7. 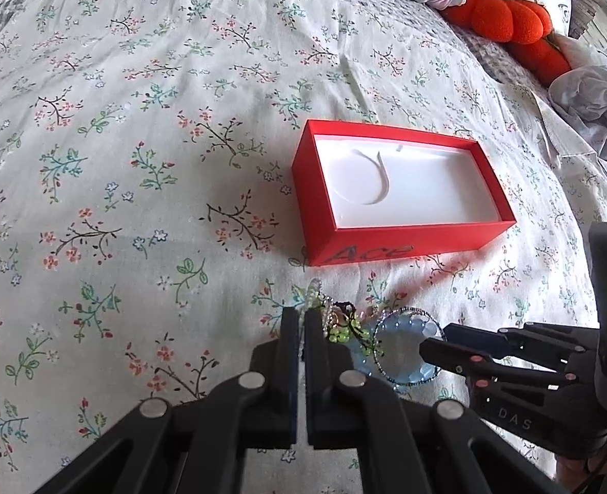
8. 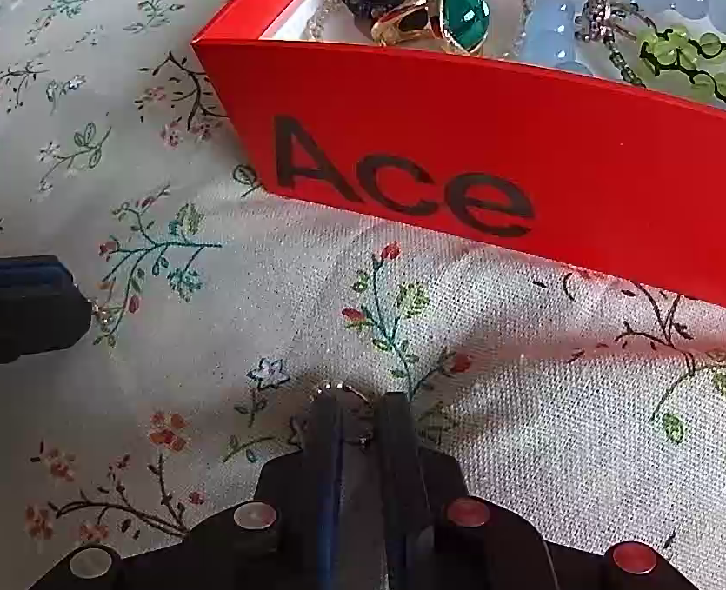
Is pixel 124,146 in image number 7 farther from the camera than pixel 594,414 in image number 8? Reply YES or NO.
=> YES
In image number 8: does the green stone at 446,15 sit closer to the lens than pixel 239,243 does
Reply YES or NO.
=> YES
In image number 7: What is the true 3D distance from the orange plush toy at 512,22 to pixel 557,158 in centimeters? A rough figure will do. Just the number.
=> 42
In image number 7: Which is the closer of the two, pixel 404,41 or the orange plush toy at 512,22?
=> pixel 404,41
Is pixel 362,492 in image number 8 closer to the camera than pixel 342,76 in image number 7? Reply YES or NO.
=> YES
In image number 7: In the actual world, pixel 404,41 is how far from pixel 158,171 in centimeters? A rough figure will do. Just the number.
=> 41
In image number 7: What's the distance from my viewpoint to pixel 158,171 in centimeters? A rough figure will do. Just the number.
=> 22
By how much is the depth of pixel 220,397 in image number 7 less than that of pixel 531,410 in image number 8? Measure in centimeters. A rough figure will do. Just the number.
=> 4
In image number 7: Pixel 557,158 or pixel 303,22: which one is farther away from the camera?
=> pixel 557,158
